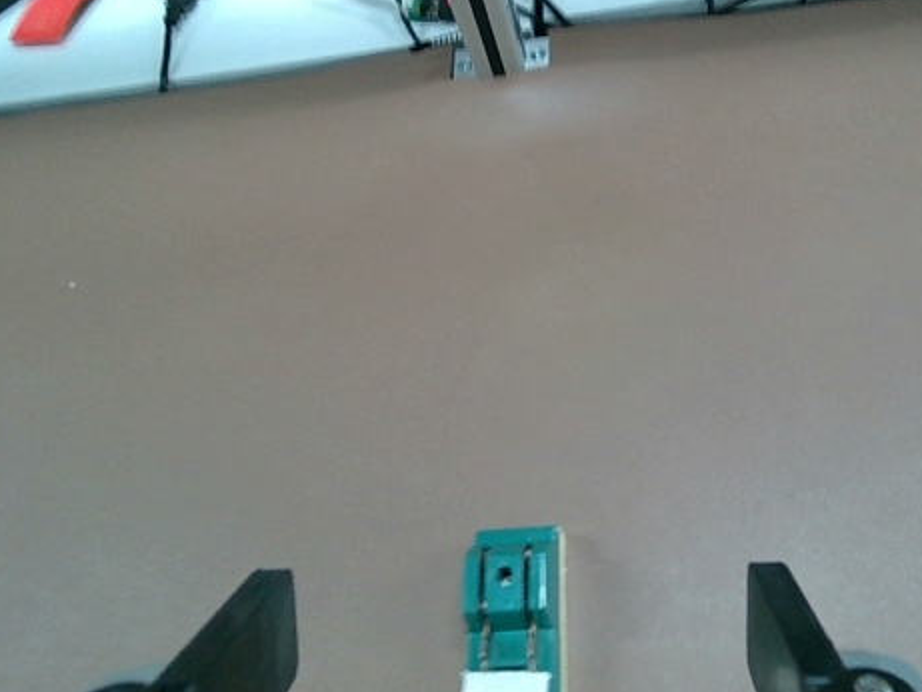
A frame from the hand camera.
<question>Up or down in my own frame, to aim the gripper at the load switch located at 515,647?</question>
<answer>down</answer>
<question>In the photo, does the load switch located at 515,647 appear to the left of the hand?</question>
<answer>yes</answer>
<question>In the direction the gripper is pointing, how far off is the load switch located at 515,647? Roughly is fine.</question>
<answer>approximately 19 centimetres</answer>
